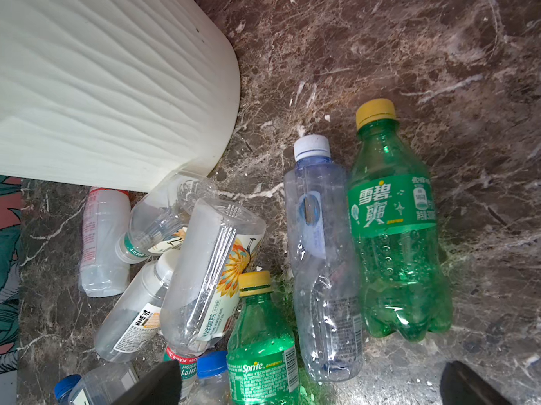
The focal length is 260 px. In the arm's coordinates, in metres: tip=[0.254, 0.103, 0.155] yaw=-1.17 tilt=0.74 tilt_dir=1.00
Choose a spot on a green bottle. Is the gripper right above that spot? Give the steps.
Green bottle: pixel (404, 296)
Spot straight below the gripper: (374, 321)
Gap right in the image ≈ 0.020 m
Gap up in the image ≈ 0.017 m
Image right, in the arm's axes = (cos(yaw), sin(yaw)) = (cos(-1.17), sin(-1.17)) = (0.390, -0.921)
Image up, in the arm's axes = (-sin(yaw), cos(yaw)) = (0.921, 0.390)
Move = gap right × image right + gap up × image up = 0.020 × (0.390, -0.921) + 0.017 × (0.921, 0.390) = (0.023, -0.012) m
New position = tip + move = (0.254, 0.103) + (0.023, -0.012) = (0.277, 0.091) m
Length of the move = √(0.023² + (-0.012)²) = 0.026 m
Lined up (within 0.02 m)? 0.026 ≥ 0.02, so no
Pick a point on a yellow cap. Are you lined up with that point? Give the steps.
Yellow cap: pixel (379, 108)
Spot straight below the gripper: (374, 321)
Gap right in the image ≈ 0.005 m
Gap up in the image ≈ 0.143 m
Image right, in the arm's axes = (cos(yaw), sin(yaw)) = (cos(-1.17), sin(-1.17)) = (0.390, -0.921)
Image up, in the arm's axes = (-sin(yaw), cos(yaw)) = (0.921, 0.390)
Move = gap right × image right + gap up × image up = 0.005 × (0.390, -0.921) + 0.143 × (0.921, 0.390) = (0.134, 0.051) m
New position = tip + move = (0.254, 0.103) + (0.134, 0.051) = (0.388, 0.154) m
Length of the move = √(0.134² + 0.051²) = 0.143 m
Lined up (within 0.02 m)? 0.143 ≥ 0.02, so no
